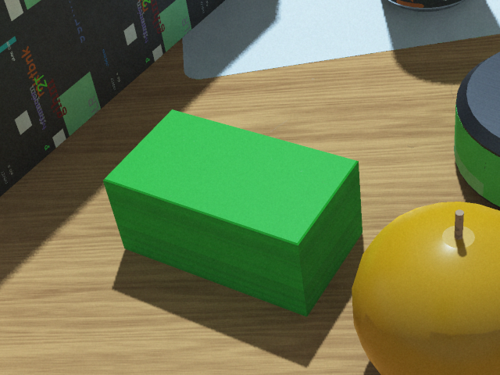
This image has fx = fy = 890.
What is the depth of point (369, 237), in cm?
35.8
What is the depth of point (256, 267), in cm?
32.8
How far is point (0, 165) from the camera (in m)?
0.399
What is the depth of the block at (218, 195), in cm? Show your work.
Physical span ~ 9.7 cm
Edges: (123, 160), (352, 246)
Apparent span = sqrt((352 - 123)**2 + (246 - 160)**2) = 245 px
Depth = focal length * physical span / apparent span = 890 * 9.7 / 245 = 35.2 cm
